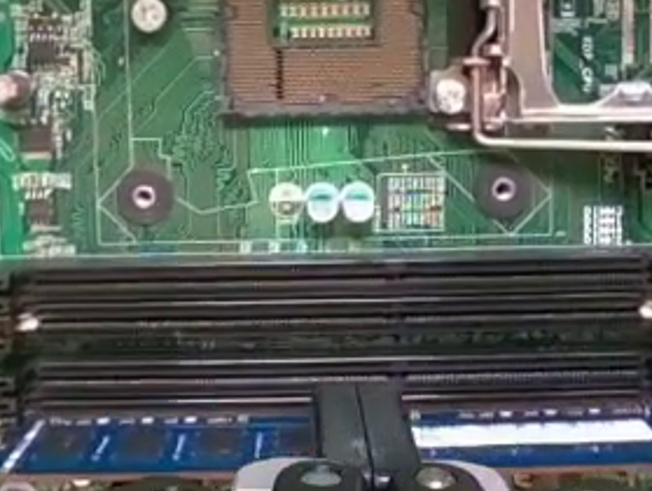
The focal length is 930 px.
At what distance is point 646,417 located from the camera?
18.9 centimetres

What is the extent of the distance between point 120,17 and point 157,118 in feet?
0.072

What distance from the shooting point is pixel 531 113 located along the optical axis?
182mm

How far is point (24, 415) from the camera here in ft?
0.630

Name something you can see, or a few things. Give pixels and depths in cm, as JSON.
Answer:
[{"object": "long flat blue ram stick", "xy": [536, 438], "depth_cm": 18.2}]

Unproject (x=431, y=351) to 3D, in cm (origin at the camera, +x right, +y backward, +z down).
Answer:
(2.2, -19.4, 2.2)

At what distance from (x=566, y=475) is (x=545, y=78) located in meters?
0.075

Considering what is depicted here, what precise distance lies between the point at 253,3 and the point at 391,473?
0.329 feet

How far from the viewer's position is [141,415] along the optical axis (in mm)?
191

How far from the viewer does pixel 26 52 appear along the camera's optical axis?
187 millimetres

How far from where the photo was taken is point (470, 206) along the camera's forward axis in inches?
7.64

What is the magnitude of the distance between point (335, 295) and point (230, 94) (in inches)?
1.83

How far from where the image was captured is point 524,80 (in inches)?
7.15

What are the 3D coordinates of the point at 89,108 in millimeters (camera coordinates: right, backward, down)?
(-49, -189, -28)

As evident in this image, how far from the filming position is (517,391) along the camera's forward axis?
195mm
